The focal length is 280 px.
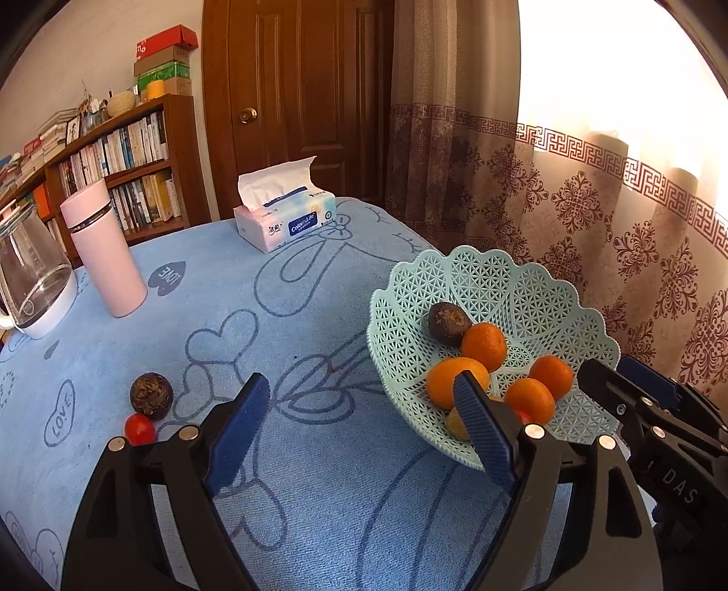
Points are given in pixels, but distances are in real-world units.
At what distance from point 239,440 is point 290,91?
123.7 cm

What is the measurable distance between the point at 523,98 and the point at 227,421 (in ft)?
2.511

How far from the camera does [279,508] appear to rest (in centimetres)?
13.0

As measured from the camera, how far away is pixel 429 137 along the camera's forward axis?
2.404 ft

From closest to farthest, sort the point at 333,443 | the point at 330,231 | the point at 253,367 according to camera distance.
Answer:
1. the point at 333,443
2. the point at 253,367
3. the point at 330,231

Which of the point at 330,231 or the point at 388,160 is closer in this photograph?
the point at 330,231

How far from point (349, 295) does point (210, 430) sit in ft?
0.716

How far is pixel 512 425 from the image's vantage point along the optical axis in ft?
0.241

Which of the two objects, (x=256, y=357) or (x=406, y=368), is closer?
(x=406, y=368)

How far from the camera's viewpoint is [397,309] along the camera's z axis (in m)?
0.220

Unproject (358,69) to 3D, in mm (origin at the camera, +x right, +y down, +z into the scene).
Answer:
(-9, -960, 872)

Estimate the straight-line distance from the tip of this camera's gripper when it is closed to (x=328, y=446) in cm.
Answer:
7.5

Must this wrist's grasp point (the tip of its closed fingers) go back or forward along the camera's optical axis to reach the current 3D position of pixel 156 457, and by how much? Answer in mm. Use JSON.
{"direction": "back", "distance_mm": 73}

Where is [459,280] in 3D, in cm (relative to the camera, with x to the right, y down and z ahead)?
(9.5, -1.8, 25.8)

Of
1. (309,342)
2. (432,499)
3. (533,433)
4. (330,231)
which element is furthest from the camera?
(330,231)

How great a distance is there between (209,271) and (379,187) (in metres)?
1.056

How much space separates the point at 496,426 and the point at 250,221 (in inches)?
13.95

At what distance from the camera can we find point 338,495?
0.140 m

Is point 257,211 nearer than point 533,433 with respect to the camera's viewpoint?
No

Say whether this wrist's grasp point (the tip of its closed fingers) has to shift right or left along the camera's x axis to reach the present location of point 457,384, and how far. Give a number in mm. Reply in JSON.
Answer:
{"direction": "right", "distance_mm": 41}

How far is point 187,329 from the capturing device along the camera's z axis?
23.8cm

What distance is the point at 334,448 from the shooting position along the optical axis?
0.165m

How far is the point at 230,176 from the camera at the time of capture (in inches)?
41.68

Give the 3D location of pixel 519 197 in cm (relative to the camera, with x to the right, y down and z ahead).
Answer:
(39.3, -25.5, 58.0)

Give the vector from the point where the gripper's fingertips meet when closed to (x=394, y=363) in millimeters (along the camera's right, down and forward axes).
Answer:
(23, 9, 58)

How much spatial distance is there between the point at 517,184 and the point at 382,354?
63.1cm

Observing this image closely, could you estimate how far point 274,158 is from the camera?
105.6 cm
